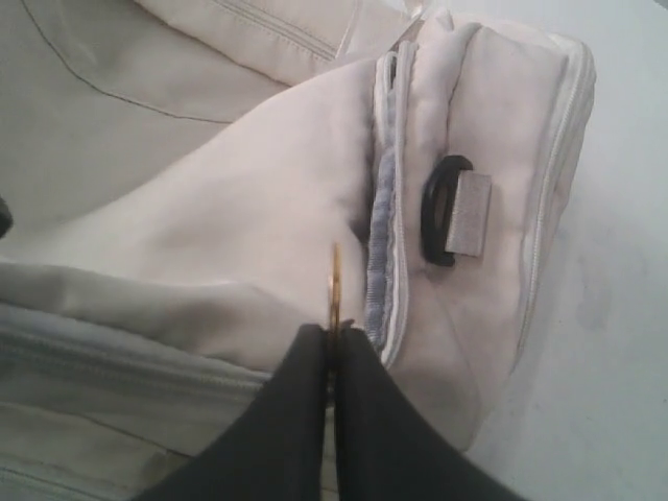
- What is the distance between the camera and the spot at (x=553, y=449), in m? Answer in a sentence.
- The camera is separated from the spot at (x=553, y=449) by 0.34m.
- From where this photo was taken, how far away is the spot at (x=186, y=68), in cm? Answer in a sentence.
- The spot at (x=186, y=68) appears at a camera distance of 37cm.
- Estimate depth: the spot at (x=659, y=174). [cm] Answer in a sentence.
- The depth of the spot at (x=659, y=174) is 46cm.
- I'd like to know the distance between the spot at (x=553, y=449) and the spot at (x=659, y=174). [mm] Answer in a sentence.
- The estimated distance from the spot at (x=659, y=174) to the spot at (x=553, y=449) is 272mm.
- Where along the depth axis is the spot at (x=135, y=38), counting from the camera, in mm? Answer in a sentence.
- From the viewpoint of this photo, the spot at (x=135, y=38) is 363mm away.
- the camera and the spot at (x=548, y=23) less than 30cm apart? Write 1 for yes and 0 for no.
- 0
